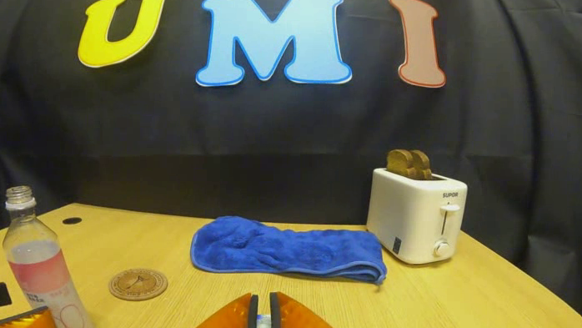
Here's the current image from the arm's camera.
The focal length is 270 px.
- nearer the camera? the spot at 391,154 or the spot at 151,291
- the spot at 151,291
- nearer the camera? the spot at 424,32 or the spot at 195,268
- the spot at 195,268
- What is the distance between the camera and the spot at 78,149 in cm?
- 57.1 cm
